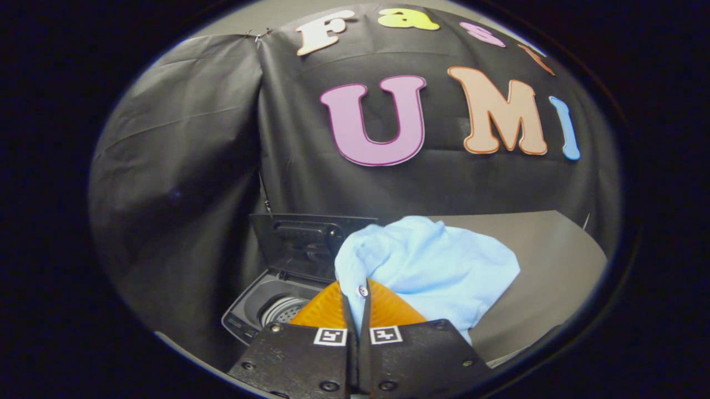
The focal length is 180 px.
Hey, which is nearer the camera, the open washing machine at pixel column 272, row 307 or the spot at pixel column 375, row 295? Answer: The spot at pixel column 375, row 295.
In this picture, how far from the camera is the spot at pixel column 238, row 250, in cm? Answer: 50 centimeters.
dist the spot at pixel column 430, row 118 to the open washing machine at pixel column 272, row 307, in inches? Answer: 28 inches.
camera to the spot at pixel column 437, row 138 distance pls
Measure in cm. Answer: 42 centimeters.
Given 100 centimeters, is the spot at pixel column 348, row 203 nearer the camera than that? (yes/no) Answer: Yes.
